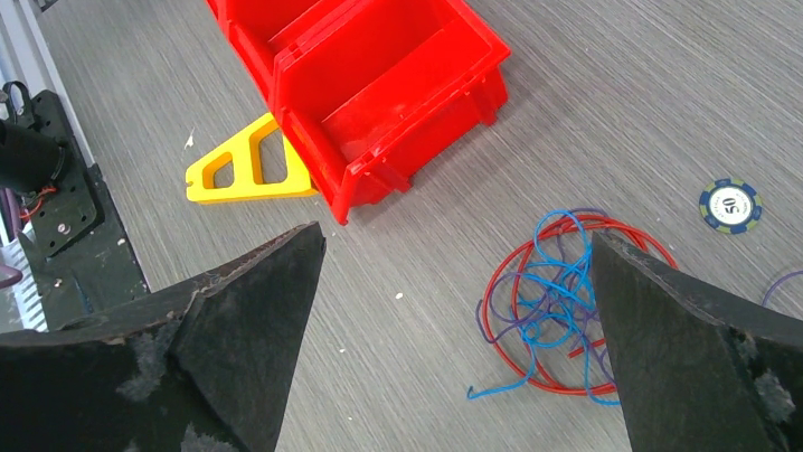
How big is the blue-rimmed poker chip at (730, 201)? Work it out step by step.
Physical size ≈ 4.0 cm
Opposite edges: (730, 178), (730, 233)
Apparent size = 233 - 178 = 55 px
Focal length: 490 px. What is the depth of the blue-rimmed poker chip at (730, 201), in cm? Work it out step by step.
Distance from the camera = focal length × physical size / apparent size = 490 × 4.0 / 55 = 35.6 cm
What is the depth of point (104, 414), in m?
0.061
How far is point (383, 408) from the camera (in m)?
0.360
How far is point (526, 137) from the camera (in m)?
0.396
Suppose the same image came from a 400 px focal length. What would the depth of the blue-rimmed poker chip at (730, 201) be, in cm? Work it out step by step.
Distance from the camera = focal length × physical size / apparent size = 400 × 4.0 / 55 = 29.1 cm
